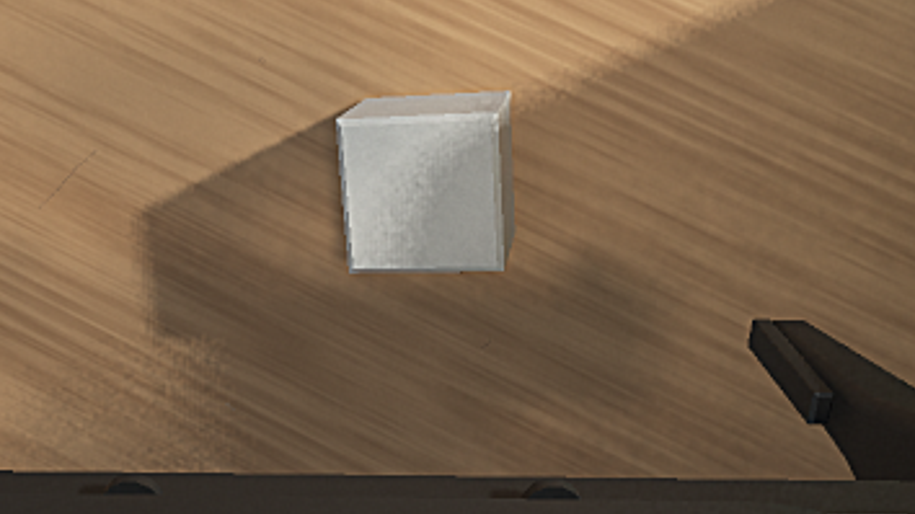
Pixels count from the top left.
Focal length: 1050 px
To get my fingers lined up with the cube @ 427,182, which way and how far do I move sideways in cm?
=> 1.7 right
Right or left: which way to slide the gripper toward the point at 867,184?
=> right
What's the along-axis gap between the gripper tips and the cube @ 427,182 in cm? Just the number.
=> 8.7
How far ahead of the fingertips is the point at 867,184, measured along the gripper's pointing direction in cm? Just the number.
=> 10.0
